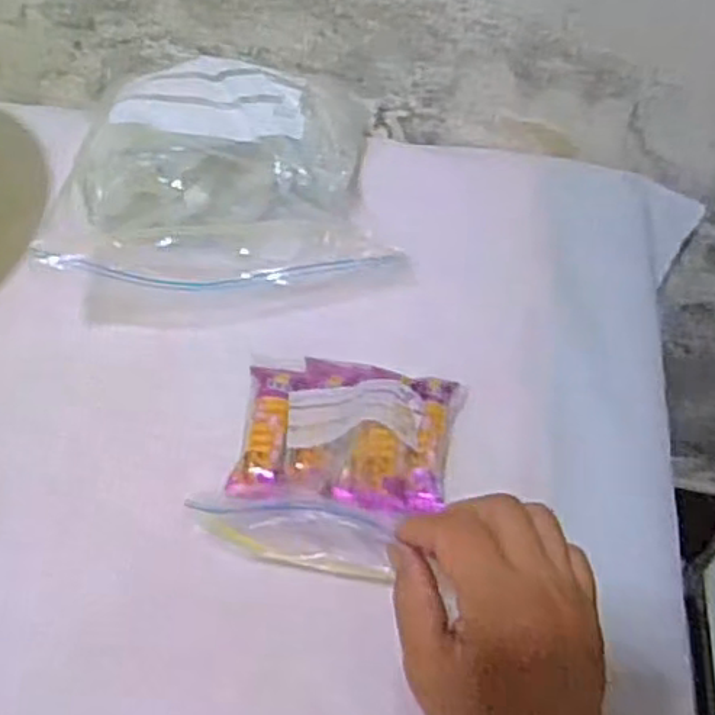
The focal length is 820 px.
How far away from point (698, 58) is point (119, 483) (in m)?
0.497

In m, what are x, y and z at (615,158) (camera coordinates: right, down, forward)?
(0.200, -0.158, 0.674)

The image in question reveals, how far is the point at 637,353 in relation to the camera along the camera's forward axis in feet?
1.837

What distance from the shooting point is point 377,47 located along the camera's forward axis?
634 mm

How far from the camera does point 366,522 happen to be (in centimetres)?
42.3

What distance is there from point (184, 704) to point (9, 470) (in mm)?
171

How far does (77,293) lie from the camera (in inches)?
21.34

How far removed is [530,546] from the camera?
1.176ft

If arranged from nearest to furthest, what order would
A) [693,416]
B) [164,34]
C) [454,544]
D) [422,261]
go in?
[454,544] < [422,261] < [164,34] < [693,416]

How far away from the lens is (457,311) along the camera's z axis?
1.788ft

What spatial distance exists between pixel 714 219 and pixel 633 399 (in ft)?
0.792

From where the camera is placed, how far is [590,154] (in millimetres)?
673

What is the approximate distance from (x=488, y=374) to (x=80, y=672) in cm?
28.5

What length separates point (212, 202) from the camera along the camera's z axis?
1.880 ft

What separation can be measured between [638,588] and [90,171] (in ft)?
1.359

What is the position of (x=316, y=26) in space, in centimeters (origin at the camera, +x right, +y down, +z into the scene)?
(-3.2, -26.0, 62.9)

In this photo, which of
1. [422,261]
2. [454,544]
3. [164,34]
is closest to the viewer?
[454,544]

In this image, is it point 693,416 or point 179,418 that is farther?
point 693,416

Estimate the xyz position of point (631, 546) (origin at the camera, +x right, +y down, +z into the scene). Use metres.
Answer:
(0.141, 0.098, 0.469)

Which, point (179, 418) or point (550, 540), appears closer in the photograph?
point (550, 540)

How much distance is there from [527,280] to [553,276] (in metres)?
0.023

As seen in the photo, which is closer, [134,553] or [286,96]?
[134,553]

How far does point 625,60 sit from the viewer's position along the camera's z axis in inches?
24.16
